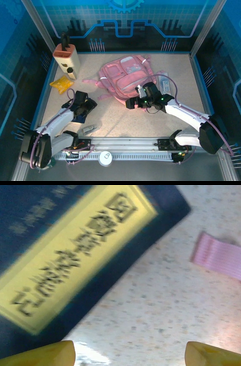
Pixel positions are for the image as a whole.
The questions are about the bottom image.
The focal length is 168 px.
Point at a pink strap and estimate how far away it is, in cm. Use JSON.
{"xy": [231, 262], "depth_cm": 14.6}
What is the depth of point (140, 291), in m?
0.126
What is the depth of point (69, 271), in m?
0.085
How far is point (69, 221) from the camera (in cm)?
7.8
